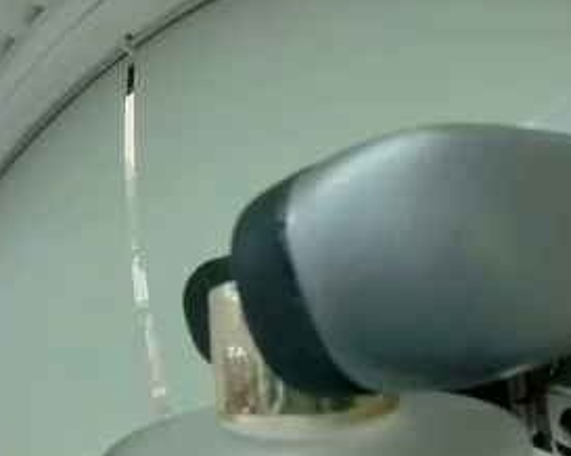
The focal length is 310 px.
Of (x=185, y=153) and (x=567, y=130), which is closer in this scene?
(x=567, y=130)

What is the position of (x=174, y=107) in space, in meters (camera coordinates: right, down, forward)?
(-0.398, -0.451, 1.185)

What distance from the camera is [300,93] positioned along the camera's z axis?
999 millimetres

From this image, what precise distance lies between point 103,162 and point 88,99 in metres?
0.46

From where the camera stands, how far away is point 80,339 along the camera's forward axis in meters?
1.07

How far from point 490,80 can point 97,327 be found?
148.1 cm

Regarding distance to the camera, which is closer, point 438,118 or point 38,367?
point 438,118

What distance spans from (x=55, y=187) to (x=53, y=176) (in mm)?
73

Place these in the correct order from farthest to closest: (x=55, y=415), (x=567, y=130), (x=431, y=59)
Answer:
(x=55, y=415), (x=431, y=59), (x=567, y=130)

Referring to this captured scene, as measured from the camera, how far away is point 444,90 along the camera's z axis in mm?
835

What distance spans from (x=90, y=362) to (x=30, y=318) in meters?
0.53

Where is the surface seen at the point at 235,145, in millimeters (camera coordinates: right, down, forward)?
(-154, -259, 1028)

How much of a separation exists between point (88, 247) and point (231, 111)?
0.73 metres

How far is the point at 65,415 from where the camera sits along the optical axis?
1018mm

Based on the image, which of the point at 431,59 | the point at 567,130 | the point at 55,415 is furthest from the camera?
the point at 55,415

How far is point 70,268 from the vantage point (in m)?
1.19

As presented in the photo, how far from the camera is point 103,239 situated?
1.14 metres

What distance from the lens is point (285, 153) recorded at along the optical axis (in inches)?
37.50

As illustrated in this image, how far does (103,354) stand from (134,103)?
98.6cm

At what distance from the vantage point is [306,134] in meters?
0.95

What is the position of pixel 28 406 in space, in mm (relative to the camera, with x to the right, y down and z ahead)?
(-1285, 737, 1141)

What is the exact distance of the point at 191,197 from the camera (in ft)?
3.38
